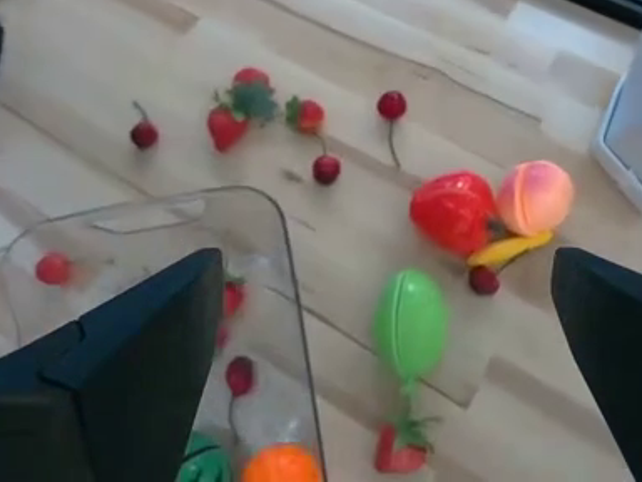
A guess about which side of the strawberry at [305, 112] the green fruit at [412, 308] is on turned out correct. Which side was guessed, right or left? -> right
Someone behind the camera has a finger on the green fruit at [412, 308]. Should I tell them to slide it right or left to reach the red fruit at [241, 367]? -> left
